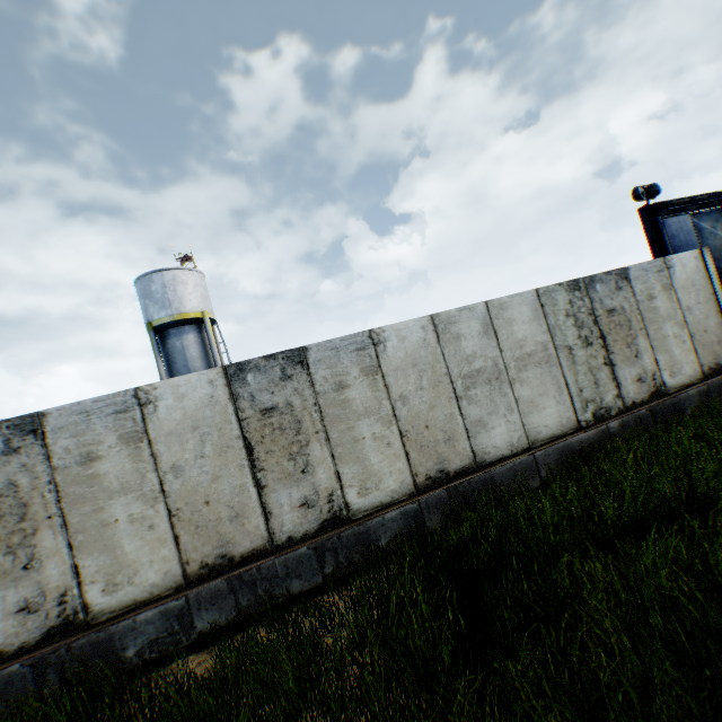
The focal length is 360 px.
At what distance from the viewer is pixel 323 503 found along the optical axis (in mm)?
5723

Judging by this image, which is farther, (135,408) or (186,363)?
(186,363)

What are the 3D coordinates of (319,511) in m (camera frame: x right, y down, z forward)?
(-0.65, 2.38, 5.70)

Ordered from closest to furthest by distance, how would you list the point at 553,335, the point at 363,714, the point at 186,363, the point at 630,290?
the point at 363,714 < the point at 553,335 < the point at 630,290 < the point at 186,363

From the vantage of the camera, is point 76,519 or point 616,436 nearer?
point 76,519

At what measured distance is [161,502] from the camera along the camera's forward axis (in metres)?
5.16

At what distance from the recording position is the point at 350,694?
11.0 feet

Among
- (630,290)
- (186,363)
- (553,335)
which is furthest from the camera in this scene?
(186,363)

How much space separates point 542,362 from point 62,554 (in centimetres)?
827

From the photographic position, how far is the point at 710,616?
2928 millimetres

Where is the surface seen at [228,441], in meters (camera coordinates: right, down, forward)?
(-2.01, 1.22, 5.48)

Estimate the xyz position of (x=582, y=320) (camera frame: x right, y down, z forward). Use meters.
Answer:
(4.60, -0.83, 7.49)

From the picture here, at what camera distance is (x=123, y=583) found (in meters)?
4.93

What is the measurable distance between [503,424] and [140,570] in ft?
20.4

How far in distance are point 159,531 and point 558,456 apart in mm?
6898

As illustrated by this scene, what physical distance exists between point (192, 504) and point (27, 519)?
199 centimetres

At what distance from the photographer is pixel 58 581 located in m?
4.75

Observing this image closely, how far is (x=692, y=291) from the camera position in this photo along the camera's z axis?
841 cm

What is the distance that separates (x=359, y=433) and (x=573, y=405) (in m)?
4.42

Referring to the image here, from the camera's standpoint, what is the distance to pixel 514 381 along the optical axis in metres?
6.89

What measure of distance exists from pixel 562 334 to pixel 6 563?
9570 millimetres

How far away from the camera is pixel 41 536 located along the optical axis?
4758 mm

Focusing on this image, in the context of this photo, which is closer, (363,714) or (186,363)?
(363,714)
